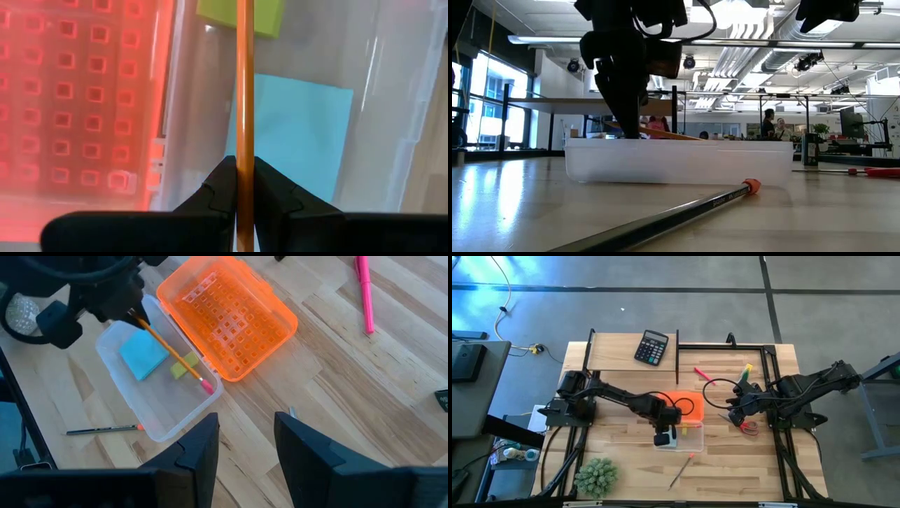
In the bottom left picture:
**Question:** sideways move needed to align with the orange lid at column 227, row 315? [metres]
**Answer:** left by 0.011 metres

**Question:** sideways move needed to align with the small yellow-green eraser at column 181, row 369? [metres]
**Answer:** left by 0.086 metres

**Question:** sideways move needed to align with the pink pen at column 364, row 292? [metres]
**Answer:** right by 0.186 metres

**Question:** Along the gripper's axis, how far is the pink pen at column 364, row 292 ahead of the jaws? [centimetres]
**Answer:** about 25.6 centimetres

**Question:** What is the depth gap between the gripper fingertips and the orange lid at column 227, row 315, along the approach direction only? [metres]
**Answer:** about 0.292 metres

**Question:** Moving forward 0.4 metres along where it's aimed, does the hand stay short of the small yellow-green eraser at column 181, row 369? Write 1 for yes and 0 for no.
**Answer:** 0

